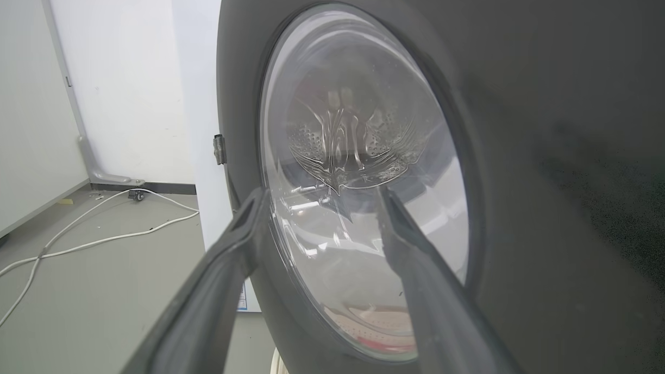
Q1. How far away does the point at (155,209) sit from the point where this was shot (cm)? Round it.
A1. 104cm

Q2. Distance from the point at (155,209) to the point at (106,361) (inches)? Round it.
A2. 24in

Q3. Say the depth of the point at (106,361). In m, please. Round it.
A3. 0.54m

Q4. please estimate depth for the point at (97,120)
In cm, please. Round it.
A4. 98cm

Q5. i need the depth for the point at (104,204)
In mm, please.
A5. 1035mm

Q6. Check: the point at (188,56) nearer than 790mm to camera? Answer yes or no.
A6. Yes

